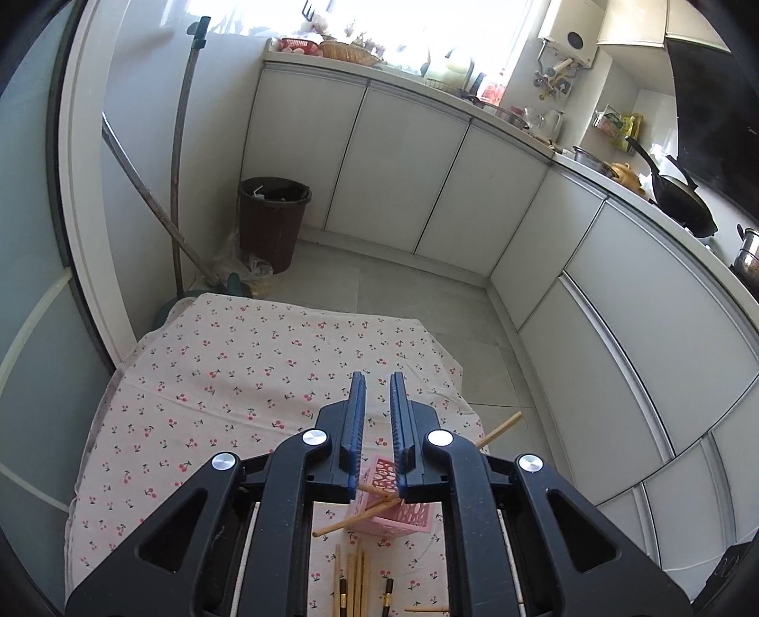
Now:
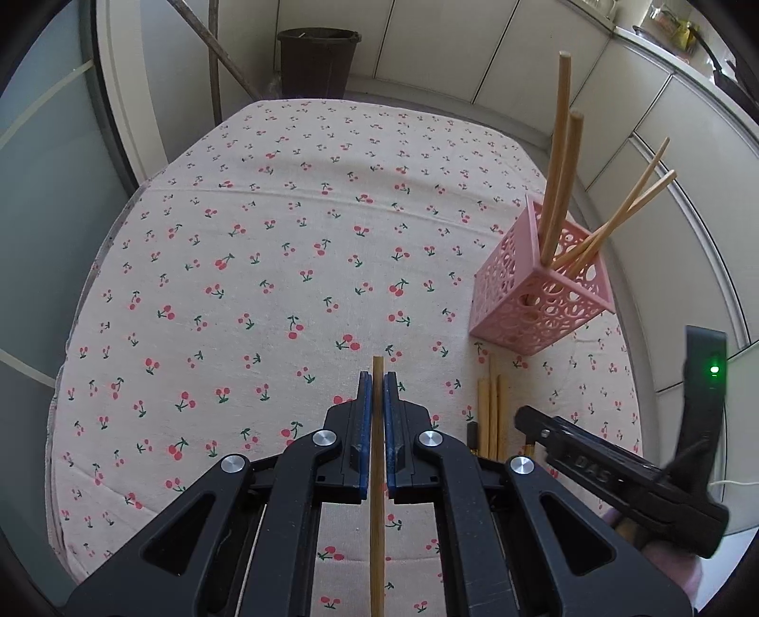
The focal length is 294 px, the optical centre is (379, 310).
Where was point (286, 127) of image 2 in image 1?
[226, 340]
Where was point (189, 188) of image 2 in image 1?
[155, 392]
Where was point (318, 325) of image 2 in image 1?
hidden
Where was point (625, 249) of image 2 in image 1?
[550, 388]
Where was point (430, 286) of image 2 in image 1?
hidden
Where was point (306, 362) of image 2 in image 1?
hidden
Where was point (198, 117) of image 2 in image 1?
[163, 274]
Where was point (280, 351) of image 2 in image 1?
hidden
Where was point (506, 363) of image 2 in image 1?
[371, 544]
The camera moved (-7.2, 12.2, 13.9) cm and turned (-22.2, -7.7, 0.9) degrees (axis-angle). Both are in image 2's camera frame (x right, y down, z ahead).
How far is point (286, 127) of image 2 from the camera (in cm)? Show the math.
In image 1: (226, 340)
Lens distortion: too large to triangulate
Depth by eye ≈ 32.5 cm
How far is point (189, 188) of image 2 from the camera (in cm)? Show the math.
In image 1: (155, 392)
Lens distortion: too large to triangulate
Depth by eye ≈ 25.6 cm
